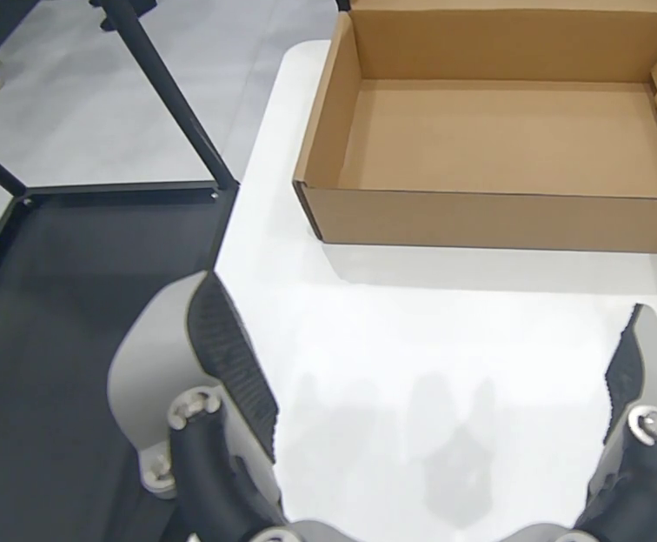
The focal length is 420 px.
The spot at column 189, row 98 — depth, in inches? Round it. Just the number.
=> 58
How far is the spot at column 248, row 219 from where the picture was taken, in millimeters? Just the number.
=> 358
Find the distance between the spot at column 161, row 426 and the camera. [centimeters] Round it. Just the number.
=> 9
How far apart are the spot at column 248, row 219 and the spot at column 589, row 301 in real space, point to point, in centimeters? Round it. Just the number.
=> 27
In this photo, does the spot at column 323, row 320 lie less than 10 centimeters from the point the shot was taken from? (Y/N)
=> N
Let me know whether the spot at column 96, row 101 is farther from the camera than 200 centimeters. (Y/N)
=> N
